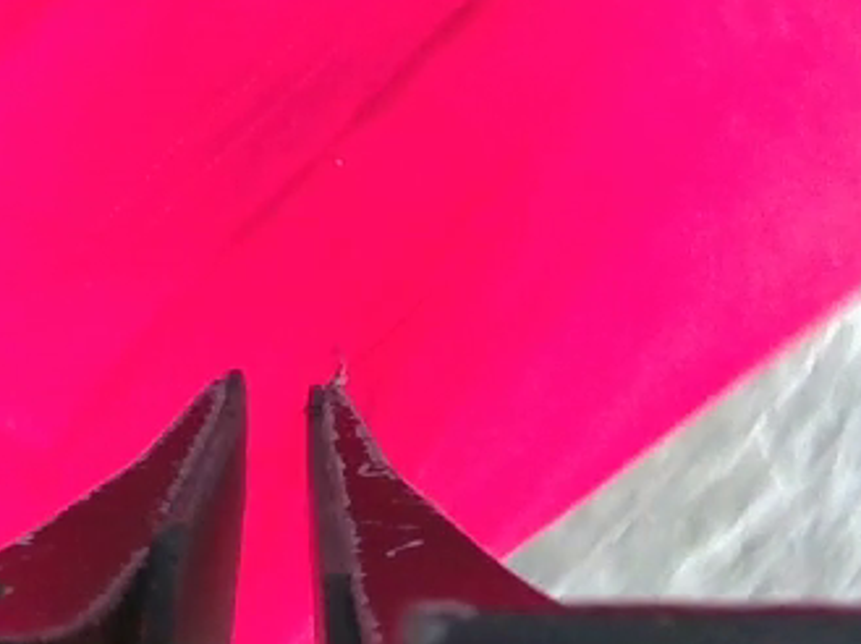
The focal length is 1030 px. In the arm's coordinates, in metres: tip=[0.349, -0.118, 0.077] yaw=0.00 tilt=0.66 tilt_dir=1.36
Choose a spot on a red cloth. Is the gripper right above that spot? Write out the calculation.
Red cloth: pixel (1, 45)
Going straight down, the gripper lands at: (240, 301)
Error right in the image ~ -0.044 m
Error up in the image ~ 0.051 m
Image right, in the arm's axes = (cos(yaw), sin(yaw)) = (cos(0.00), sin(0.00)) = (1.000, 0.000)
Image up, in the arm's axes = (-sin(yaw), cos(yaw)) = (0.000, 1.000)
Move = error right * image right + error up * image up = -0.044 * (1.000, 0.000) + 0.051 * (0.000, 1.000) = (-0.044, 0.051) m
New position = tip + move = (0.349, -0.118) + (-0.044, 0.051) = (0.305, -0.067) m
Length of the move = sqrt((-0.044)**2 + 0.051**2) = 0.067 m
Lined up (within 0.02 m)? 0.067 >= 0.02, so no
